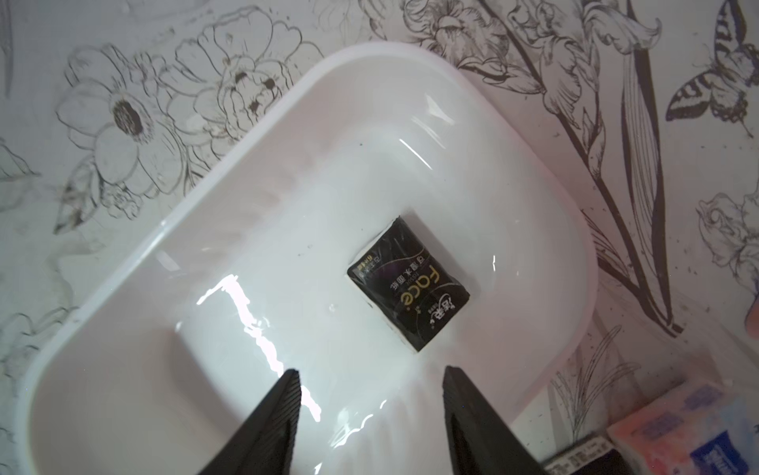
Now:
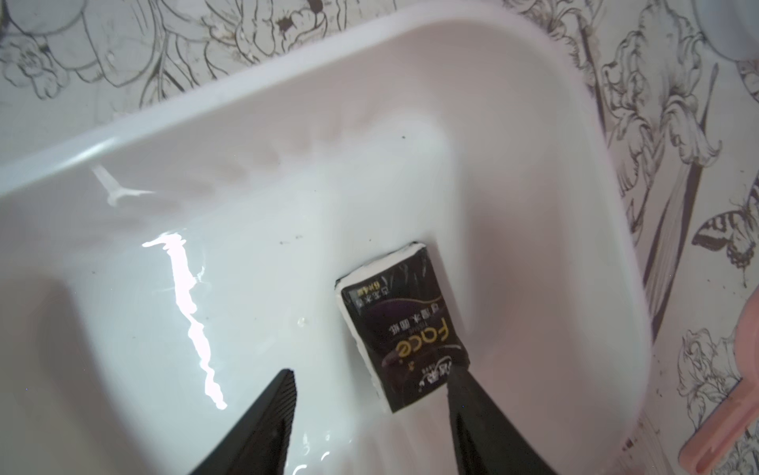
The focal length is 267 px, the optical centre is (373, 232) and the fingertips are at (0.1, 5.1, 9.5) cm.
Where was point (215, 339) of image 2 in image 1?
[277, 339]
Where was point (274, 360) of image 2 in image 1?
[321, 342]
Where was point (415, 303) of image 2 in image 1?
[403, 261]
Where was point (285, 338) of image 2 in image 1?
[324, 322]
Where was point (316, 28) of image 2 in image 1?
[275, 98]
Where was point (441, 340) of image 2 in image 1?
[434, 282]
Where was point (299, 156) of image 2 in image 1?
[291, 189]
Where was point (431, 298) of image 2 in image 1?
[415, 253]
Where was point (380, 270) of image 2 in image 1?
[371, 246]
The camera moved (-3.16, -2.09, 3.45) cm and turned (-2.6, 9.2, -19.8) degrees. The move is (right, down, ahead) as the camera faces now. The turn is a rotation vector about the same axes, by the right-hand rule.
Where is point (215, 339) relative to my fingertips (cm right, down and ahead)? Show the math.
Match in image 1: (277, 339)
Lens distortion: small
Corrected for the turn = (277, 339) rotated by (2.6, -9.2, 19.8) degrees = (196, 285)
Shift in y = 285 - 339 = -54 px
Pixels from centre = 285 - 232 = 53 px
Depth = (focal length * move down - pixels from centre * move ahead) / shift = (267 * (-2.09) - 53 * 3.45) / (-54) = (-558.03 - 182.85) / (-54) = -740.88 / (-54) = 13.7 cm
Right of the camera ~ -8.1 cm
Down from the camera ~ 5.1 cm
From the fingertips = (right, down, depth) - fingertips = (-8.1, 5.1, 13.7) - (0.1, 5.1, 9.5) = (-8.2, 0.0, 4.2) cm
Would the fingertips close on that exact spot? no
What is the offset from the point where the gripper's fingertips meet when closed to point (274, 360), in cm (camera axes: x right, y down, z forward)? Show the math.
Match in image 1: (321, 342)
Lens distortion: small
Corrected for the turn = (321, 342) rotated by (2.6, -9.2, 19.8) degrees = (242, 302)
Shift in y = 302 - 360 = -58 px
Pixels from centre = 302 - 232 = 70 px
Depth = (focal length * move down - pixels from centre * move ahead) / shift = (267 * (-2.09) - 70 * 3.45) / (-58) = (-558.03 - 241.5) / (-58) = -799.53 / (-58) = 13.8 cm
Right of the camera ~ -5.1 cm
Down from the camera ~ 6.2 cm
From the fingertips = (right, down, depth) - fingertips = (-5.1, 6.2, 13.8) - (0.1, 5.1, 9.5) = (-5.2, 1.1, 4.3) cm
Would the fingertips close on that exact spot? no
